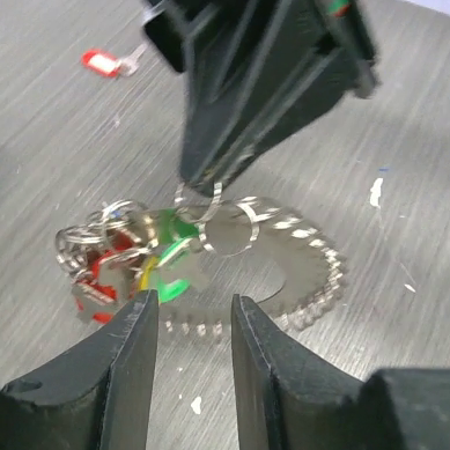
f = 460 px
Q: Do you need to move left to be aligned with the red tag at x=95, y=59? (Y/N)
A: Y
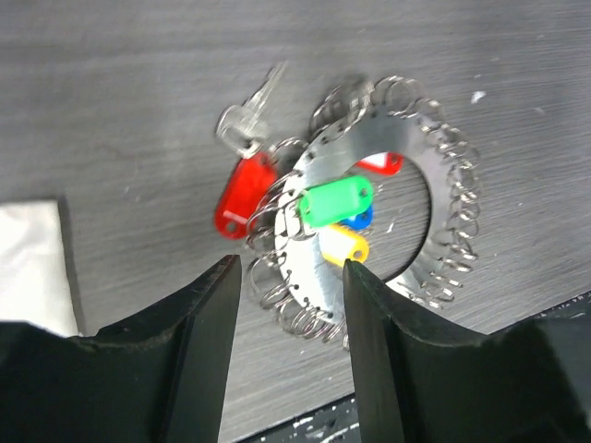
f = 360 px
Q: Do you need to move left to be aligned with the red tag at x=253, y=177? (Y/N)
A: Y
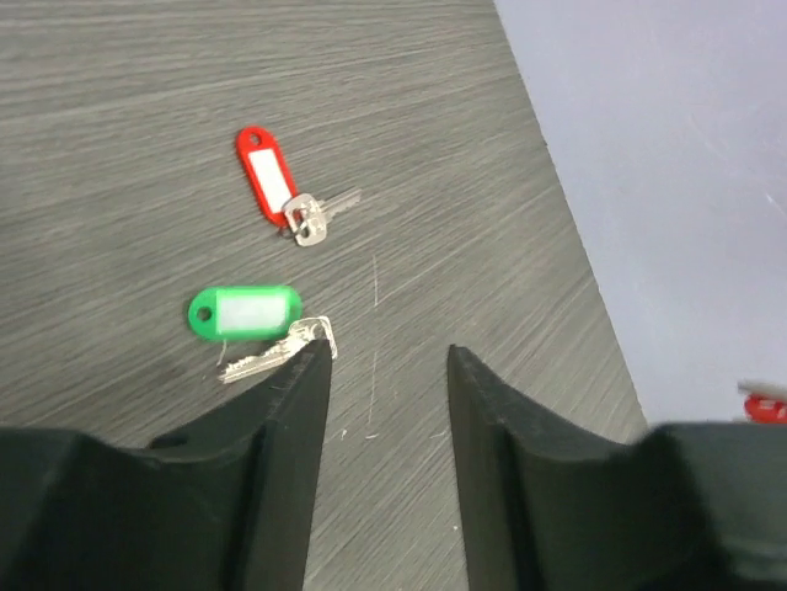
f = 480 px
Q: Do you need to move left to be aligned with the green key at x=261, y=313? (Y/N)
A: Y
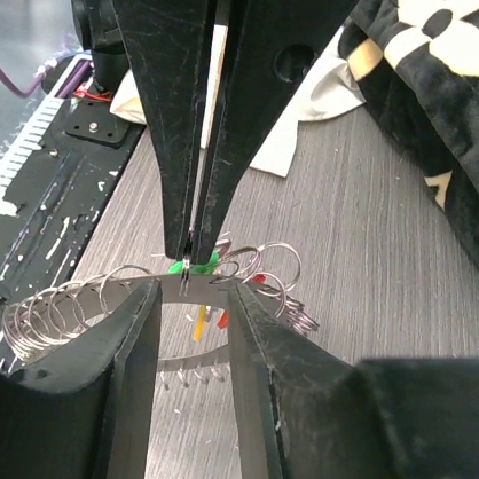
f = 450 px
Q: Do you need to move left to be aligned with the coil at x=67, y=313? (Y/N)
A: Y
